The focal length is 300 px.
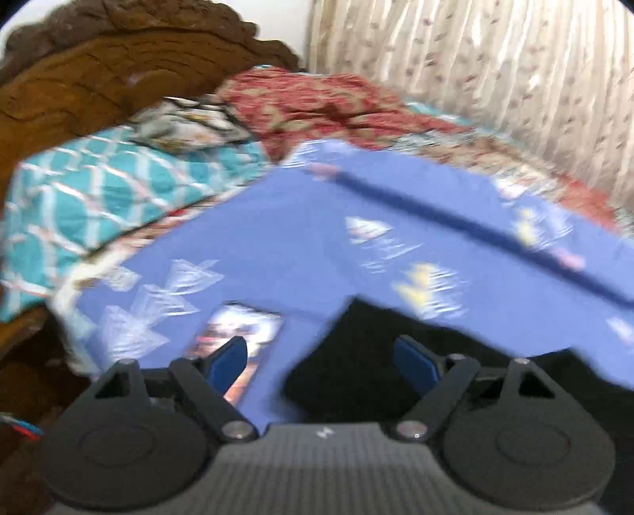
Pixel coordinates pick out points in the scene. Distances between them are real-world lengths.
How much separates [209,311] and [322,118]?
699 mm

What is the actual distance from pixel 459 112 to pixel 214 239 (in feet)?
4.035

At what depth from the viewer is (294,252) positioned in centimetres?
43.5

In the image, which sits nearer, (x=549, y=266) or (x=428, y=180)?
(x=549, y=266)

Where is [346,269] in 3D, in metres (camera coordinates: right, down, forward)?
(0.032, -0.003, 0.416)

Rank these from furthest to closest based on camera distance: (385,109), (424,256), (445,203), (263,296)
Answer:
(385,109), (445,203), (424,256), (263,296)

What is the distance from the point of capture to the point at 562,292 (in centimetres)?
46.8

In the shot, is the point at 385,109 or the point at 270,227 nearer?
the point at 270,227

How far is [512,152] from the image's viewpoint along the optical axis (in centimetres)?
86.5

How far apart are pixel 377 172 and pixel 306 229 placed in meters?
0.283

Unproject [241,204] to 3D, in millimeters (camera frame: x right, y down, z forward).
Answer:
(-159, -130, 542)

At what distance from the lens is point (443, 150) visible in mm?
703

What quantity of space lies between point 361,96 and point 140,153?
69.1cm

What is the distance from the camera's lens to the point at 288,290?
366mm

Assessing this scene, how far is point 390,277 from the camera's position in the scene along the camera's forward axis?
415 millimetres

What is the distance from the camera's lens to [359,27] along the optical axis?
105.9 centimetres

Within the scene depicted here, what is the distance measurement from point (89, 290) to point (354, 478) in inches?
16.23

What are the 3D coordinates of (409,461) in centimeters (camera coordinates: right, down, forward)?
(1.7, 3.7, 4.7)

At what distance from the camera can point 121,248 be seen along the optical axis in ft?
1.248

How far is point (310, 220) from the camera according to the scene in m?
0.523

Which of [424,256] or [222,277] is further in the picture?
[424,256]

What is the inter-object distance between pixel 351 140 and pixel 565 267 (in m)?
0.662

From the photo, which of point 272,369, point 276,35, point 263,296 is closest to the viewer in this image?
point 272,369
